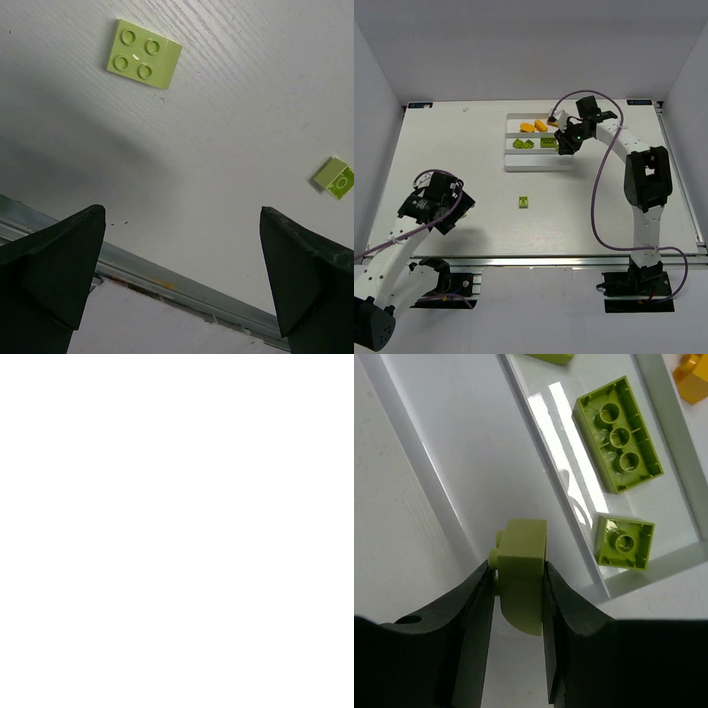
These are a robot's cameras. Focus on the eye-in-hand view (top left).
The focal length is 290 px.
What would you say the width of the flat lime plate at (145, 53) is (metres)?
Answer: approximately 0.031 m
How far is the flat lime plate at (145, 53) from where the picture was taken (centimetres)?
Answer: approximately 18.5 cm
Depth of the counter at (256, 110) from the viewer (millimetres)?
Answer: approximately 252 mm
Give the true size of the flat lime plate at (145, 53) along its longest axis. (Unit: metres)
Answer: approximately 0.046 m
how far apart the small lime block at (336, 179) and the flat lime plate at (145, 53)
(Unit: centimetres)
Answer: approximately 22.7 cm
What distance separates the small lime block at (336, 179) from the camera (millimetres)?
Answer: approximately 298 mm
